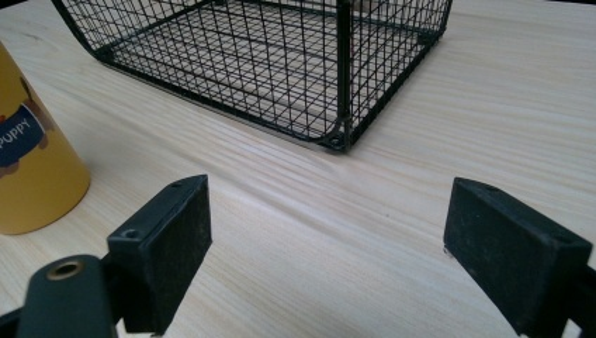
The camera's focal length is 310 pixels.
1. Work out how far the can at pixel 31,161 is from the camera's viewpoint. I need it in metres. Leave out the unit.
0.16
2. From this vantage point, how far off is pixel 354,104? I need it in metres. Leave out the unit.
0.24
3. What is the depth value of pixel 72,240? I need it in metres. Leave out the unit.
0.18
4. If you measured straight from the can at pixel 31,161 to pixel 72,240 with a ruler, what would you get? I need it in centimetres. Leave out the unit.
5
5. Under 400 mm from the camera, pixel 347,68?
Yep
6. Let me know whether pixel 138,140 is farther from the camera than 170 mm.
Yep
